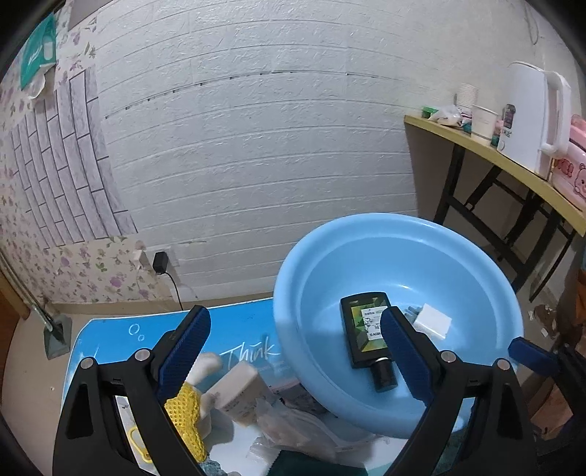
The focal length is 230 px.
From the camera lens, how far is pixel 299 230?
2.444 ft

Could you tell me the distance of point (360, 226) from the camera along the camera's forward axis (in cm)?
27.2

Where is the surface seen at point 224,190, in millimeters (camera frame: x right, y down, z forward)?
(-201, -155, 612)

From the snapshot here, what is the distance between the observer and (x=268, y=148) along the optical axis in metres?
0.561

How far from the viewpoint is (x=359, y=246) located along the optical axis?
27.5cm

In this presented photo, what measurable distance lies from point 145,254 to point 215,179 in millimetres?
396

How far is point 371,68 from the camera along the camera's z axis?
444 millimetres

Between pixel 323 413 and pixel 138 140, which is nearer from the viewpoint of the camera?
pixel 323 413

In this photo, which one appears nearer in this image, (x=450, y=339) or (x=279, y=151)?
(x=450, y=339)

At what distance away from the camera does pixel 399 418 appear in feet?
0.304

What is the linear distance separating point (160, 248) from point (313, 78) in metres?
0.714

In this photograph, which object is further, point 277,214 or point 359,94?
point 277,214

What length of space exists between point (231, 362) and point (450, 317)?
265mm

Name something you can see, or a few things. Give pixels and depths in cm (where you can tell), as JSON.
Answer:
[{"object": "small white box", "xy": [240, 390], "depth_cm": 14.1}, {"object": "white kettle", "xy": [534, 117]}, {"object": "white brick wall", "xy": [256, 128], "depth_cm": 52.0}]

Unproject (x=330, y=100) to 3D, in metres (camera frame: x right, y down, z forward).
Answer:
(0.096, -0.379, 0.501)

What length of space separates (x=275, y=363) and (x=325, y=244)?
0.475ft

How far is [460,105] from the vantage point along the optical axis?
46.1 centimetres

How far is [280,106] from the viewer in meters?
0.493
